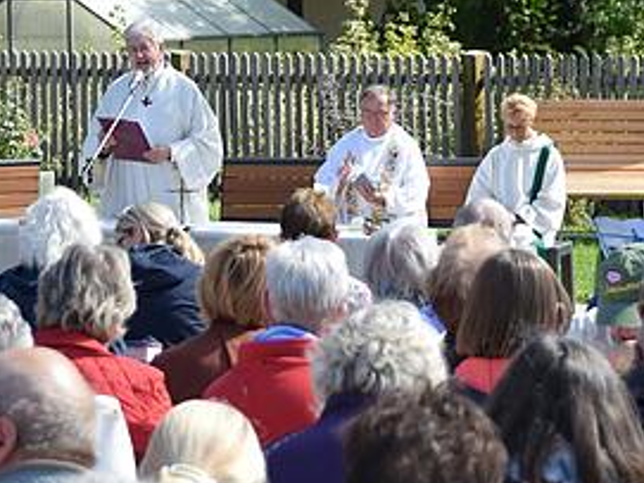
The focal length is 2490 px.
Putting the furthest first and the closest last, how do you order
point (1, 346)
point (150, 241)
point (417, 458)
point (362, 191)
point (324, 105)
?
point (324, 105), point (362, 191), point (150, 241), point (1, 346), point (417, 458)

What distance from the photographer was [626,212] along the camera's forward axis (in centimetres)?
1980

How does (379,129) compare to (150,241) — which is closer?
(150,241)

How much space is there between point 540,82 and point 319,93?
2.14 m

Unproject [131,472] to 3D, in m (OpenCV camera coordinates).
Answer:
(-0.40, 0.49, 5.27)

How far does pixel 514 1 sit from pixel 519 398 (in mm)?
23962

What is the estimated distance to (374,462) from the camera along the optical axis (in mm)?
4070

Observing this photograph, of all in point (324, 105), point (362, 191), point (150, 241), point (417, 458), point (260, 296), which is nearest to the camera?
point (417, 458)

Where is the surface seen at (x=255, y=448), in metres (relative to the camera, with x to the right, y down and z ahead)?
(-0.12, 0.39, 4.66)

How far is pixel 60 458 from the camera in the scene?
4.50 metres

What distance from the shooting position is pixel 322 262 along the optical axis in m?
6.65

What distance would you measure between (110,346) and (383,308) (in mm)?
1581

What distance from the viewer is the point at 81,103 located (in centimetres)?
2270

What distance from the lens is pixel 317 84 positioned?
22.0 meters

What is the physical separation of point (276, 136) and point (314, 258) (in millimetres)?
15581

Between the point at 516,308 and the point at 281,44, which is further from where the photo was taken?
the point at 281,44

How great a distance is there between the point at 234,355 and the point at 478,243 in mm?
783

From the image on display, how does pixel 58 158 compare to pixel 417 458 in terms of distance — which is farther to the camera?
pixel 58 158

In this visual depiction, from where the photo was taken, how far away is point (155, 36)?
44.9 ft

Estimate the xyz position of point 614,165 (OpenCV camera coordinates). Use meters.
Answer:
(2.29, -0.60, 19.47)

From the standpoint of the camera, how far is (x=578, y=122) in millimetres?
19681

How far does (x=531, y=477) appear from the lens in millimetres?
4588

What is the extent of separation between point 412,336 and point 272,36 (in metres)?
22.0
